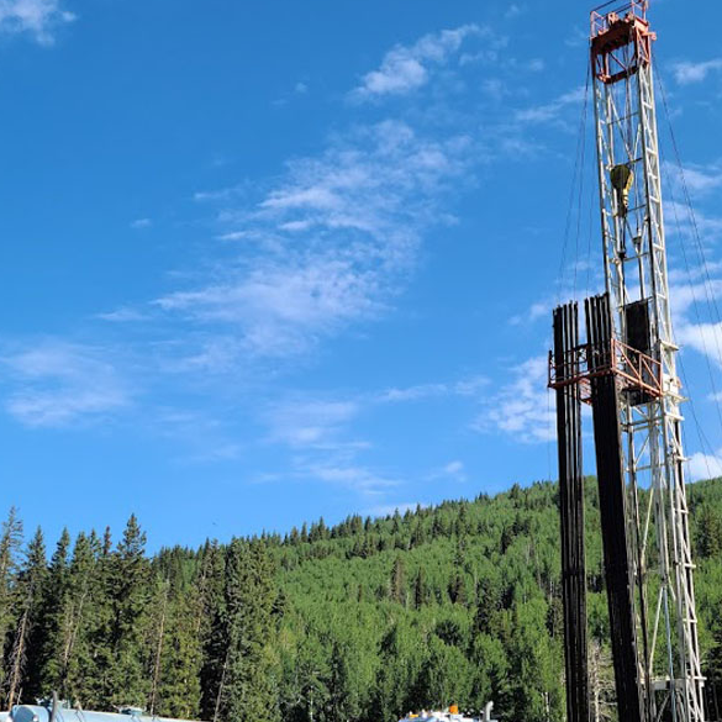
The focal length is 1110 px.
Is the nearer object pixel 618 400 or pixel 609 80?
pixel 618 400

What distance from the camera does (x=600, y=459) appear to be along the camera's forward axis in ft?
104

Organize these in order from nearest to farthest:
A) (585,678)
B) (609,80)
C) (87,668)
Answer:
1. (585,678)
2. (609,80)
3. (87,668)

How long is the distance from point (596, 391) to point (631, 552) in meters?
4.86

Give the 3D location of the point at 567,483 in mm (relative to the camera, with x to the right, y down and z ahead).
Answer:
(6338, 3752, 33647)

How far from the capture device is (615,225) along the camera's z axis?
120ft

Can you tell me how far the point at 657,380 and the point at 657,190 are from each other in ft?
22.2

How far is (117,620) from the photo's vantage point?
74050mm

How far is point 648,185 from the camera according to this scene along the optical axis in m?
36.5

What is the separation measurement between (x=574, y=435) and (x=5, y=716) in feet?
61.4

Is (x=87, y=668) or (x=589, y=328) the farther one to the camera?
(x=87, y=668)

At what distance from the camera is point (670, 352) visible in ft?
113

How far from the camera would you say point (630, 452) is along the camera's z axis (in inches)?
1333

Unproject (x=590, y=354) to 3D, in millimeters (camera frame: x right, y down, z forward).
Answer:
(6916, -179, 33182)

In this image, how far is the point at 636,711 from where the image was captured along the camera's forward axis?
98.7ft

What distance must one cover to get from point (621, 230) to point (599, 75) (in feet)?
19.6

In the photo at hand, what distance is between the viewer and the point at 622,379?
32.9 meters

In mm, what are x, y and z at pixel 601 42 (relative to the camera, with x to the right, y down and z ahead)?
(8306, -10915, 38691)

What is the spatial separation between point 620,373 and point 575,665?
28.8 ft

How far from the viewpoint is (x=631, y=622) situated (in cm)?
3096

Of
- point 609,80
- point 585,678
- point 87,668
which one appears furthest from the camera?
point 87,668

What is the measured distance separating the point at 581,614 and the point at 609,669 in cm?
2643
